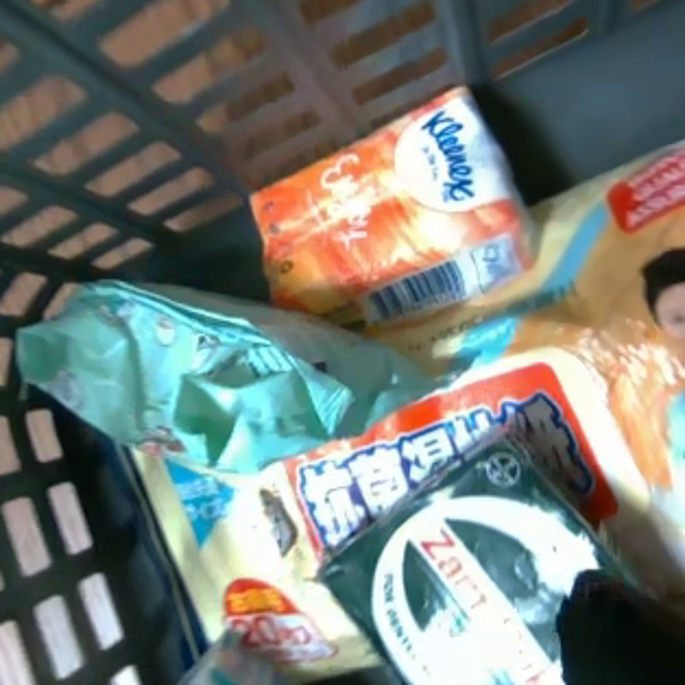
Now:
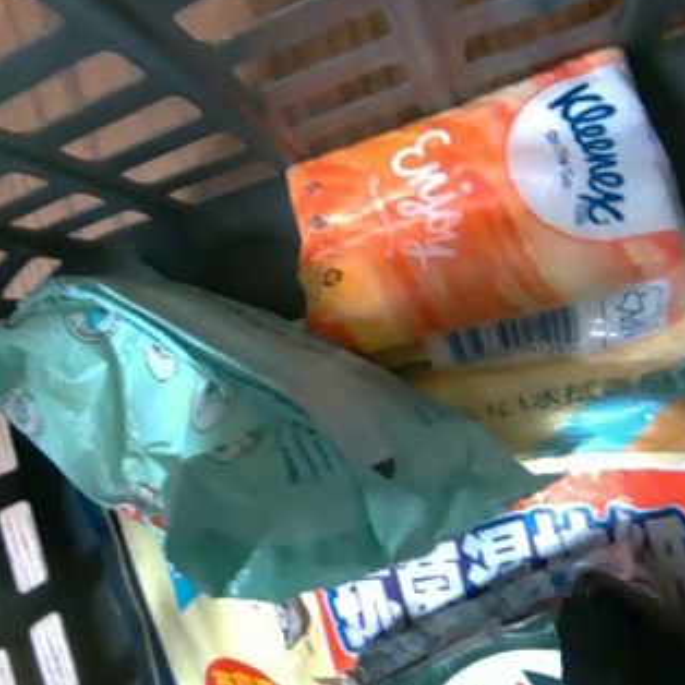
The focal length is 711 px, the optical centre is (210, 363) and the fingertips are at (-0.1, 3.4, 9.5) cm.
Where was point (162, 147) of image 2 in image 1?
[155, 181]
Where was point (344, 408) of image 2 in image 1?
[290, 335]
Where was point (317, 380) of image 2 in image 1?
[273, 320]
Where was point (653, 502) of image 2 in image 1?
[526, 393]
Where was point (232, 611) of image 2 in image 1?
[238, 536]
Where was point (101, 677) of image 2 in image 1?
[140, 628]
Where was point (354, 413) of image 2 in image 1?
[297, 338]
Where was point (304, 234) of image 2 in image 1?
[265, 240]
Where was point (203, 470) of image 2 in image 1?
[196, 377]
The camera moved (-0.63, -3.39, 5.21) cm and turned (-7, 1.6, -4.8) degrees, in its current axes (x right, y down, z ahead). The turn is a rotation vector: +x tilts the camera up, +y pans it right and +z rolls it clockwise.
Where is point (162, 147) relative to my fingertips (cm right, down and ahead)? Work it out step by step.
Same point in image 1: (155, 181)
Lens distortion: small
Without the rotation = (155, 181) rotated by (7, -1.6, 4.8) degrees = (152, 79)
Disparity in y = 79 - 147 = -68 px
Pixels from centre = 79 - 363 = -284 px
Depth = (focal length * move down - pixels from centre * move ahead) / disparity = (711 * (-3.39) - (-284) * 5.21) / (-68) = (-2410.29 - (-1479.64)) / (-68) = -930.65 / (-68) = 13.7 cm
Right of the camera = (x - centre x) * depth / focal length = (162 - 210) * 13.7 / 711 = -0.9 cm
Down from the camera = (y - centre y) * depth / focal length = (147 - 363) * 13.7 / 711 = -4.2 cm
Offset = (right, down, depth) - fingertips = (-0.9, -4.2, 13.7) - (-0.1, 3.4, 9.5) = (-0.8, -7.6, 4.2) cm
Between the fingers? no
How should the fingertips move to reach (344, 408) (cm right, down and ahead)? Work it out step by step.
Same point in image 1: (290, 335)
Lens distortion: small
Without the rotation = (290, 335) rotated by (7, -1.6, 4.8) degrees = (277, 254)
Disparity in y = 254 - 408 = -154 px
Pixels from centre = 254 - 363 = -109 px
Depth = (focal length * move down - pixels from centre * move ahead) / disparity = (711 * (-3.39) - (-109) * 5.21) / (-154) = (-2410.29 - (-567.89)) / (-154) = -1842.4 / (-154) = 12.0 cm
Right of the camera = (x - centre x) * depth / focal length = (344 - 210) * 12.0 / 711 = 2.3 cm
Down from the camera = (y - centre y) * depth / focal length = (408 - 363) * 12.0 / 711 = 0.8 cm
Offset = (right, down, depth) - fingertips = (2.3, 0.8, 12.0) - (-0.1, 3.4, 9.5) = (2.4, -2.6, 2.5) cm
Between the fingers? no
